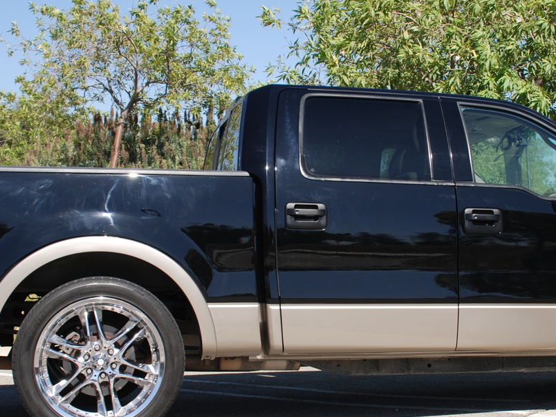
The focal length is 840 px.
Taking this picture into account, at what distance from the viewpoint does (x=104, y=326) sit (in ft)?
15.7

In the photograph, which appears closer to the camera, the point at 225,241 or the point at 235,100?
the point at 225,241

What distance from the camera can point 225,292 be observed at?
4.76 metres

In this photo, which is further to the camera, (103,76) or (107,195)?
(103,76)

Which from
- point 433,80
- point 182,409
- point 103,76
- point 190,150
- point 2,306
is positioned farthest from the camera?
point 103,76

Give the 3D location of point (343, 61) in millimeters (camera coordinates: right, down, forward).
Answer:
(962, -2138, 12389)

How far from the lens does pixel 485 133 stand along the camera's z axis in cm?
529

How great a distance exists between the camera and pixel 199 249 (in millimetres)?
4732

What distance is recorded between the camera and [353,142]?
5100 mm

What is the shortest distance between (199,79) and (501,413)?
91.4ft

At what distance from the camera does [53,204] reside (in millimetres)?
4664

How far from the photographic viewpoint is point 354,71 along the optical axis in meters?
12.0

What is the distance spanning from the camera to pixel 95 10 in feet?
103

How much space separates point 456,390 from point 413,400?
0.53 meters

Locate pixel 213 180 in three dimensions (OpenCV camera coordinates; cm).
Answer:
(-36, -16, 480)

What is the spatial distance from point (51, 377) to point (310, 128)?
2090mm

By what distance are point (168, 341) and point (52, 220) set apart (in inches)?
35.7

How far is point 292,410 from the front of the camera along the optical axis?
5.73 meters

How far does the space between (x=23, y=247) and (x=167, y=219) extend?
2.53 ft

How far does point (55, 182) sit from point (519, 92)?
7.20m

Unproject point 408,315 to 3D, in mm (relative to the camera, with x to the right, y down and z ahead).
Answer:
(758, 623, 4826)

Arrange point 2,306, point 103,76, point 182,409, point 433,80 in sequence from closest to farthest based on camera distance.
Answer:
1. point 2,306
2. point 182,409
3. point 433,80
4. point 103,76

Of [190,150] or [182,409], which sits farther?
[190,150]
